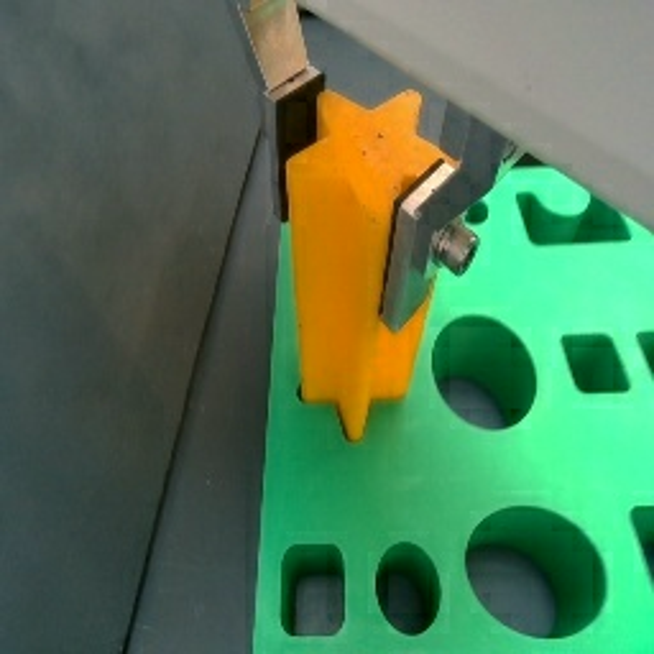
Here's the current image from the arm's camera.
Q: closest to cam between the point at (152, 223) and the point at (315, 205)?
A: the point at (315, 205)
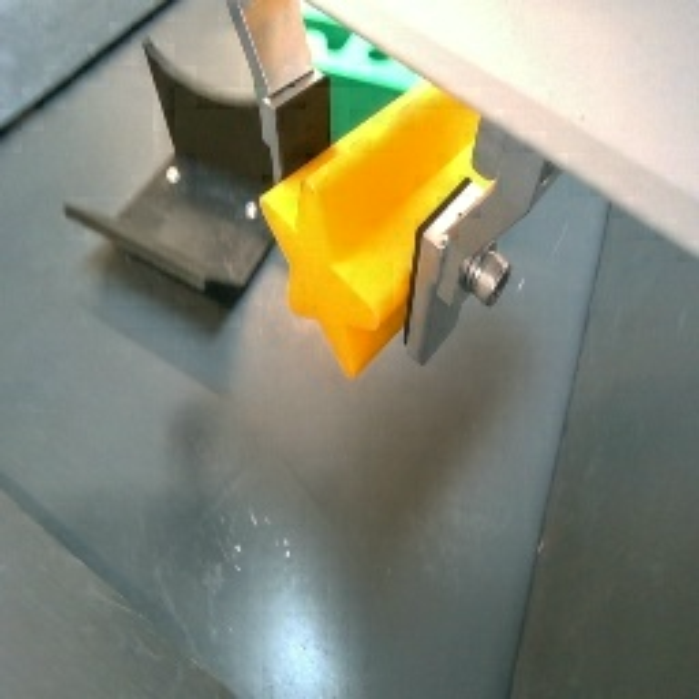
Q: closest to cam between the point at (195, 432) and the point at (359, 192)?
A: the point at (359, 192)
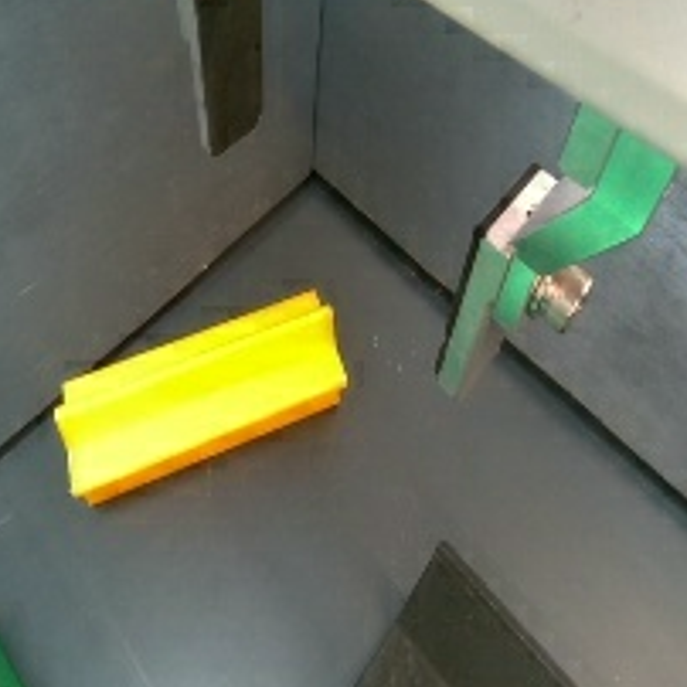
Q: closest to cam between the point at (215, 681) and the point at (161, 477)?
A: the point at (215, 681)
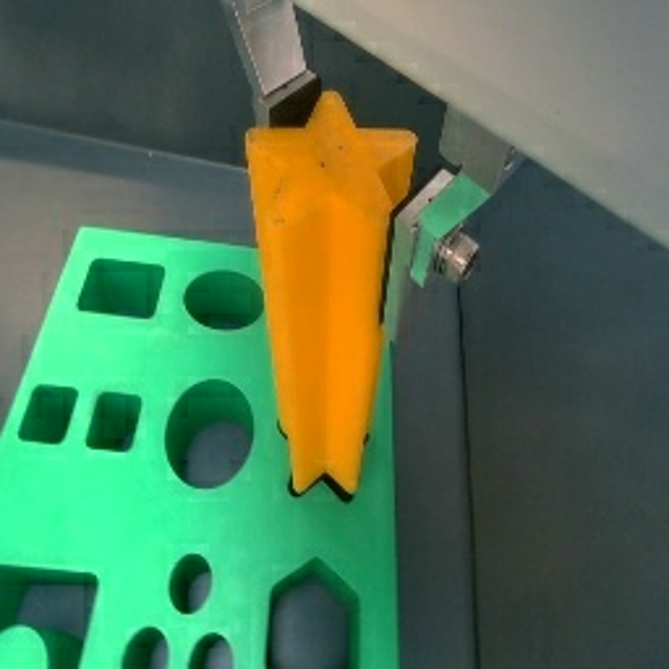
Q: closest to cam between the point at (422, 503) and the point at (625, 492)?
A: the point at (625, 492)
